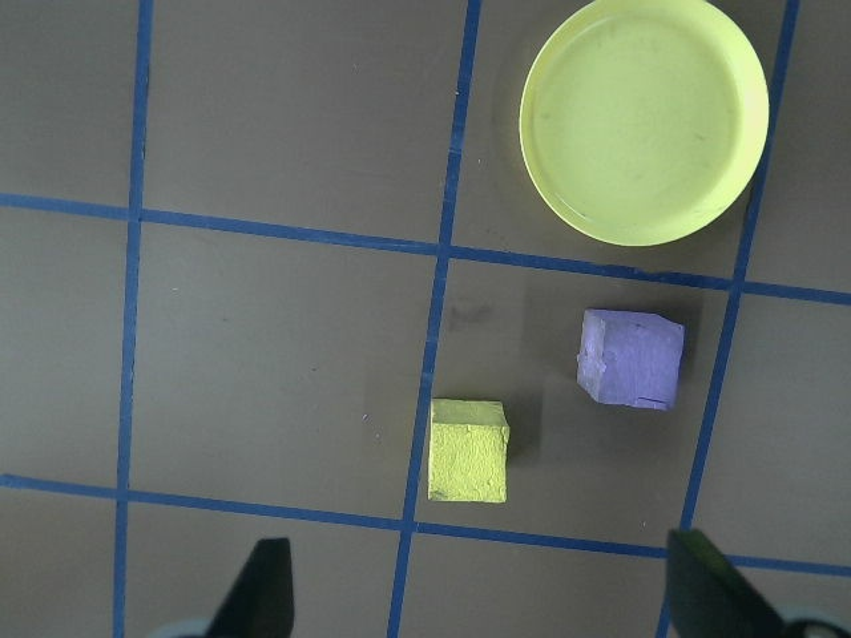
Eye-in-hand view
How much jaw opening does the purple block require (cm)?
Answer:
7.4 centimeters.
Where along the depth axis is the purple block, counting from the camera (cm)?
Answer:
43.7 centimeters.
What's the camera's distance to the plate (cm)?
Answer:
46.5 centimeters.
